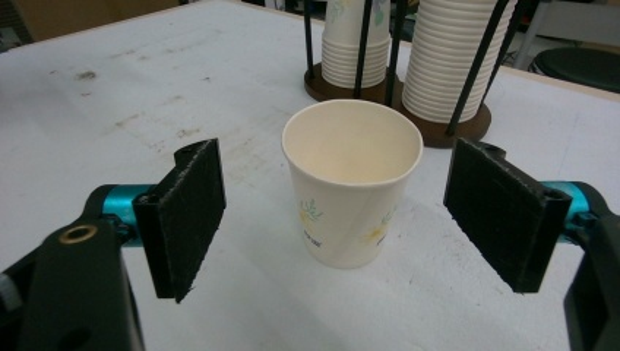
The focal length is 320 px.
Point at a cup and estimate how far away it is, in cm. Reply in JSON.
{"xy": [351, 192], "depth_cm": 14.0}
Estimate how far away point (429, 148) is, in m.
0.277
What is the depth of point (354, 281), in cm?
18.6
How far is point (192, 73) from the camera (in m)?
0.401
